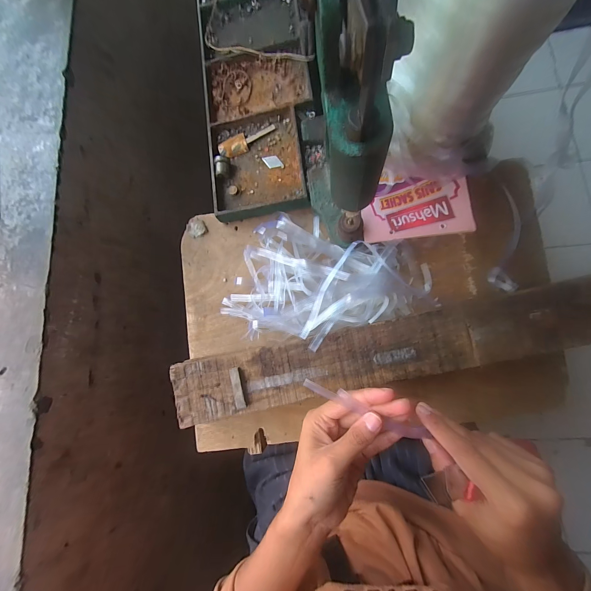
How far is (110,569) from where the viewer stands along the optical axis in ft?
1.150

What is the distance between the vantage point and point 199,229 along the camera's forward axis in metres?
0.388

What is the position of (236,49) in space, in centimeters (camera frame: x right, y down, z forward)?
(-9.1, -37.5, 41.7)

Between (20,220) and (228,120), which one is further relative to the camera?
(228,120)

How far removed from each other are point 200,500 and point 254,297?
0.476 meters

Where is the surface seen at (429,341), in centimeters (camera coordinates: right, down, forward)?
(14.5, 4.9, 29.6)

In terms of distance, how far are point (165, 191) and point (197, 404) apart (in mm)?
436

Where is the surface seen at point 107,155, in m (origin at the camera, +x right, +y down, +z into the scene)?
(-0.283, -0.211, 0.411)

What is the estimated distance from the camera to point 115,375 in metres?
0.391

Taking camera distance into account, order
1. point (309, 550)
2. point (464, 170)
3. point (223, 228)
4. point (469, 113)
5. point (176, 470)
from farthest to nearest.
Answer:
1. point (176, 470)
2. point (223, 228)
3. point (464, 170)
4. point (469, 113)
5. point (309, 550)

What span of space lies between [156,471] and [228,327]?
295 mm

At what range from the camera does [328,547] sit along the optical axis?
29.9 centimetres

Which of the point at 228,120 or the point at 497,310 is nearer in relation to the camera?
the point at 497,310

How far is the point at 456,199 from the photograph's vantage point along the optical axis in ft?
1.054

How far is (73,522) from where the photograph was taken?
0.310 metres

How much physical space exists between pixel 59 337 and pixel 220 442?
22.9 centimetres

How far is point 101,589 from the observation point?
33.6 cm

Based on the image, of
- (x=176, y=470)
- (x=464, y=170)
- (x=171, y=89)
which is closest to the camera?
(x=464, y=170)

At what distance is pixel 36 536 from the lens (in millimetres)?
273

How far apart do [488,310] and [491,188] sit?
167 mm

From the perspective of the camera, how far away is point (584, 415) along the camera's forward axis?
0.831 metres

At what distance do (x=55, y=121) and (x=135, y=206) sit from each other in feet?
0.462

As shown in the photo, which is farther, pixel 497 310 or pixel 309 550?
pixel 497 310
